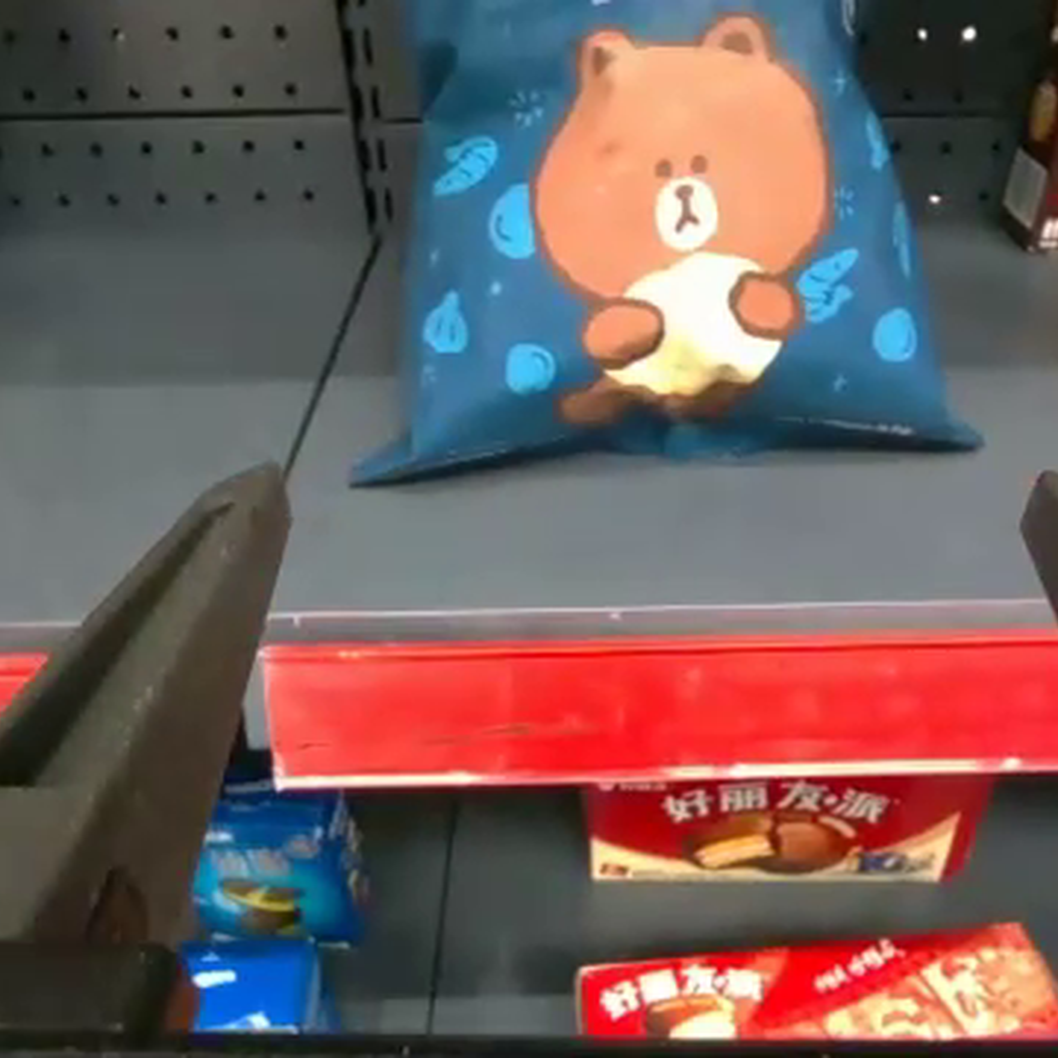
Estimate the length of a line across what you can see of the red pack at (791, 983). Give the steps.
Actual size ≈ 23.9 cm
Edge pixels: (577, 983), (1053, 983)
Size in the image = 1053 - 577 = 476 px
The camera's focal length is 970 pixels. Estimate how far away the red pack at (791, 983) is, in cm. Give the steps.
Depth = focal length * actual size / size in the image = 970 * 23.9 / 476 = 48.7 cm
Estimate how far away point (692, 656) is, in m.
0.265
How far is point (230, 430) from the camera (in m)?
0.338
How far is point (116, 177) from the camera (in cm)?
45.6
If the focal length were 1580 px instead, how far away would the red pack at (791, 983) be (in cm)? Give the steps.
Depth = focal length * actual size / size in the image = 1580 * 23.9 / 476 = 79.3 cm
